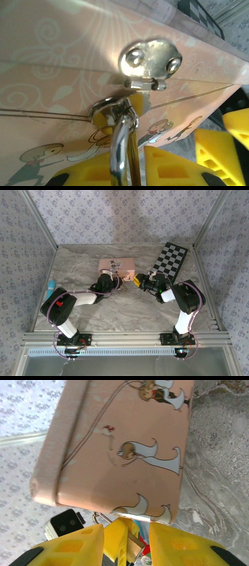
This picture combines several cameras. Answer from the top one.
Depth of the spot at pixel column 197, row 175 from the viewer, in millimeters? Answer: about 60 mm
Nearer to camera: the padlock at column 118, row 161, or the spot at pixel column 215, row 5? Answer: the padlock at column 118, row 161
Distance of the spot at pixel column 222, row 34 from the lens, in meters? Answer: about 0.507 m
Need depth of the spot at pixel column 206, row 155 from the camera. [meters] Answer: about 0.141 m
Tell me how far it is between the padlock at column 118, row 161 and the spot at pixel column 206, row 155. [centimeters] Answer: about 11.9 cm
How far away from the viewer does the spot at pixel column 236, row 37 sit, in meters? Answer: about 0.601 m
